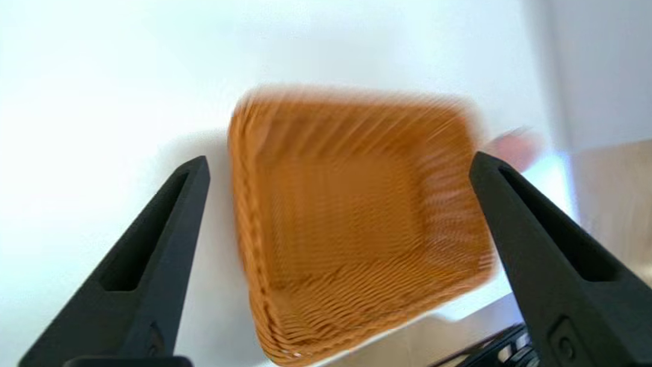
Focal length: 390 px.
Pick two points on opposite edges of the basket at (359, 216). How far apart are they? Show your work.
True span ≈ 20.0 cm
Edges: (340, 93), (380, 335)
Span in pixels = sqrt((380 - 340)^2 + (335 - 93)^2) = 245 px
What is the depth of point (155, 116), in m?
0.321
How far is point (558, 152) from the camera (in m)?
0.722
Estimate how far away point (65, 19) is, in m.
0.291
